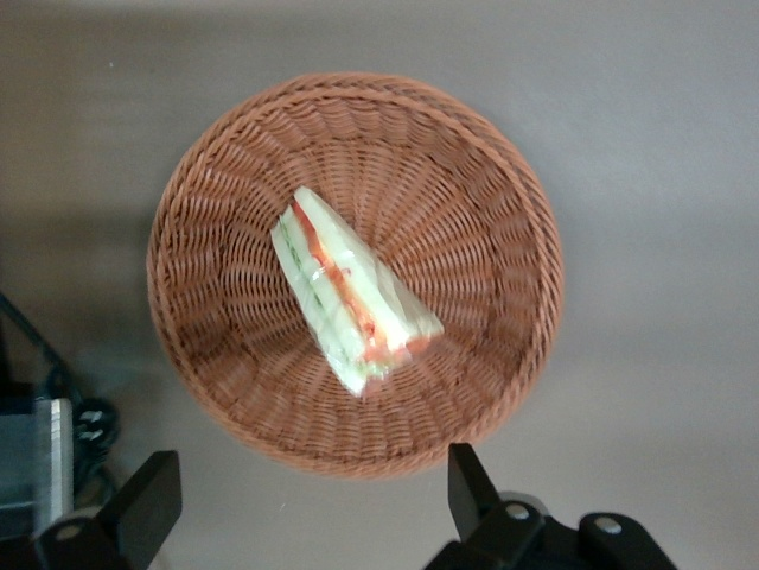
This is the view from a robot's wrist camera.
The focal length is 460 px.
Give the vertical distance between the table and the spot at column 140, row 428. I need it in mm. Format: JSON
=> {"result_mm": 0}
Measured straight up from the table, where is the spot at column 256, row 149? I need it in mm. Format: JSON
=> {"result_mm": 33}
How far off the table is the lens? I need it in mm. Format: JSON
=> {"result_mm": 370}
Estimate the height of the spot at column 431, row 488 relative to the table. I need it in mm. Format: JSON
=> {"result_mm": 0}
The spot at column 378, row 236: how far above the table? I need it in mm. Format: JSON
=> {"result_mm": 17}
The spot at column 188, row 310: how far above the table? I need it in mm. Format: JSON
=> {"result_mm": 39}
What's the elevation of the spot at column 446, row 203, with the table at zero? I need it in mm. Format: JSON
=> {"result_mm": 15}
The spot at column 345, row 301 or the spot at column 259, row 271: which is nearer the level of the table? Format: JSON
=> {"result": "spot at column 259, row 271"}
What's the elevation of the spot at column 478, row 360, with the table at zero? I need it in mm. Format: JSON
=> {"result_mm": 21}
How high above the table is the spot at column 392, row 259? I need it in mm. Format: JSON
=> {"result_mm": 18}
